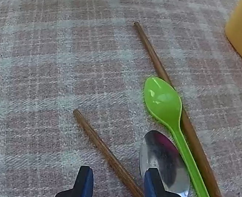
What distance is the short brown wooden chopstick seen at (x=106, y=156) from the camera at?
139 millimetres

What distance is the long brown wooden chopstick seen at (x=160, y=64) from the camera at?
183 millimetres

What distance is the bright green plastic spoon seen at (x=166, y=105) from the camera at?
158 millimetres

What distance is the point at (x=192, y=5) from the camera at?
245 millimetres

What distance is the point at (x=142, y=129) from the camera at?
154 millimetres

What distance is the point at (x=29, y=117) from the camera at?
143 millimetres

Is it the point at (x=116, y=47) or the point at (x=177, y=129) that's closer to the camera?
The point at (x=177, y=129)

